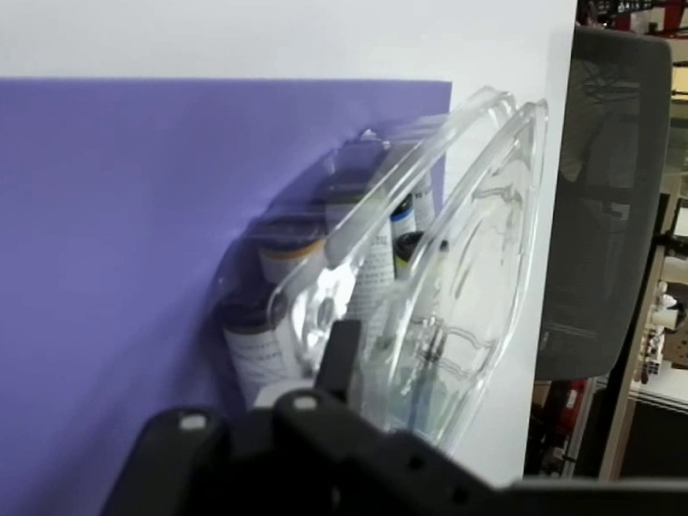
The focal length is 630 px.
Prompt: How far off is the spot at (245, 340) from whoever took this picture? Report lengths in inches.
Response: Approximately 8.6 in.

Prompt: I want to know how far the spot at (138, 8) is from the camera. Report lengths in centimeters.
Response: Approximately 17.4 cm.

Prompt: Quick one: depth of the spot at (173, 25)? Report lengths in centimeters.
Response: Approximately 18.5 cm.

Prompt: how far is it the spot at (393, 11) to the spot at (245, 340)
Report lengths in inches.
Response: Approximately 6.6 in.

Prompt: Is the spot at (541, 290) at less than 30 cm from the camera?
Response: No.

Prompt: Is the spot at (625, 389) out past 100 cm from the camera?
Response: Yes.

